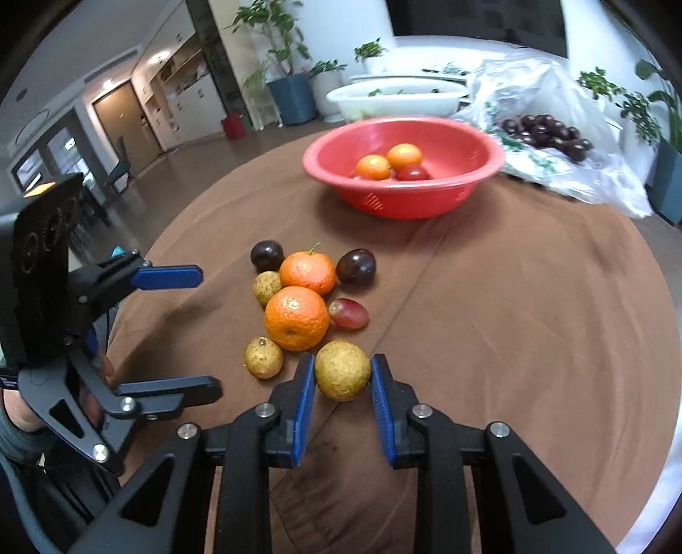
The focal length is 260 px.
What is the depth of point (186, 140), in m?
3.37
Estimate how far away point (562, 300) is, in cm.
14.3
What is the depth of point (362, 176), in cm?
24.9
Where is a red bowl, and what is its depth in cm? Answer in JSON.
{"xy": [460, 156], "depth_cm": 24.0}
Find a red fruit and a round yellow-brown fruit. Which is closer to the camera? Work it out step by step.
Red fruit: pixel (349, 314), depth ≈ 15.5 cm
Round yellow-brown fruit: pixel (342, 364), depth ≈ 10.8 cm
Comparison: 10.8 < 15.5
Closer to the camera: round yellow-brown fruit
